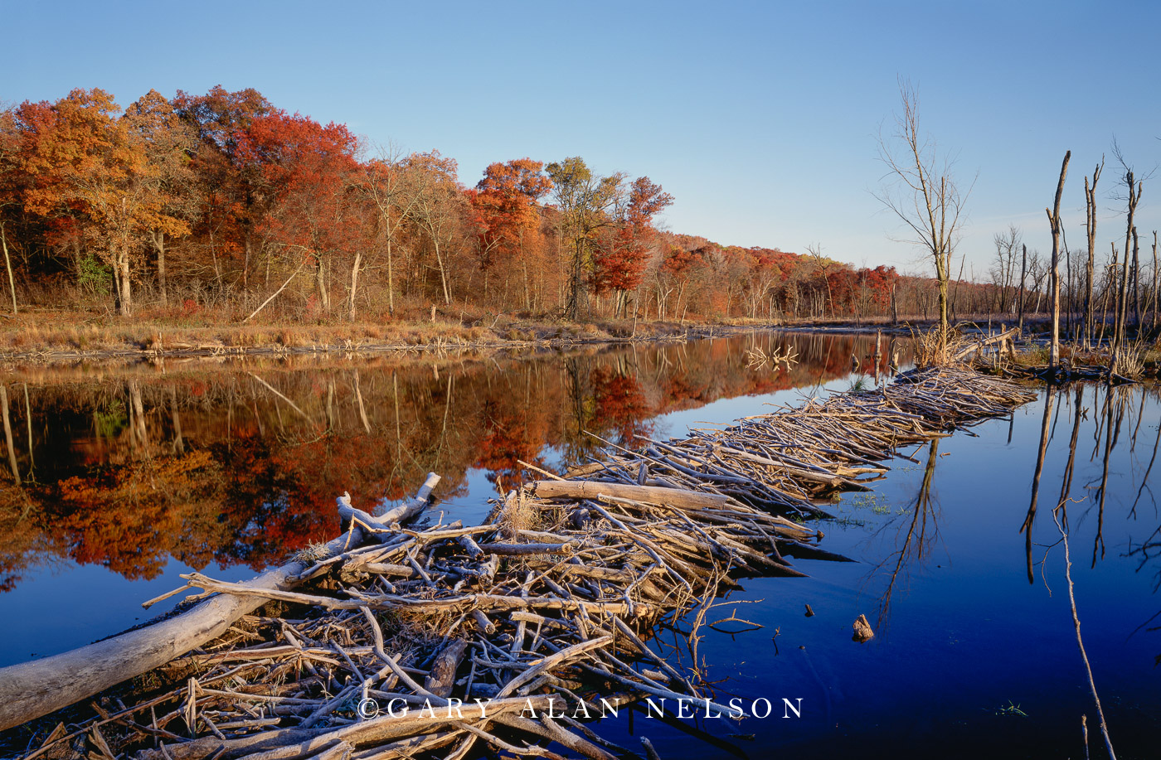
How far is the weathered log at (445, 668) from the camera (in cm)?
380.9
